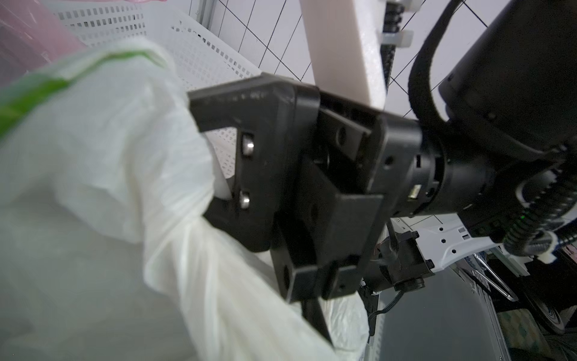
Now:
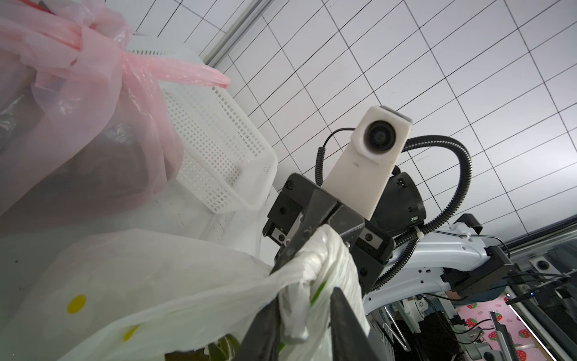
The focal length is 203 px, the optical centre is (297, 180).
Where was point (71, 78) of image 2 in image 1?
out of view
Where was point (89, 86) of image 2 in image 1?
out of view
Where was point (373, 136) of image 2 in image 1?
moved
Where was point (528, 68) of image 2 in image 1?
out of view
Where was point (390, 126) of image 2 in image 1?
moved
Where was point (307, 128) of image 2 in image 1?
hidden
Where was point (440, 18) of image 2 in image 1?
out of view
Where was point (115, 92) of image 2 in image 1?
out of view
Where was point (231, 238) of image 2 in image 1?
hidden
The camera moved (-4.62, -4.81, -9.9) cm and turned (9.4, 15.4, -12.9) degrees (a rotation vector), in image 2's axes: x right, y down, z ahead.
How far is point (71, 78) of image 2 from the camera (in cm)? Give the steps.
Same point in image 1: out of view, so can't triangulate
Depth by eye ≈ 16.3 cm
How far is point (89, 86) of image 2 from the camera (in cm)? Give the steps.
Same point in image 1: out of view, so can't triangulate
Depth by eye ≈ 16.9 cm
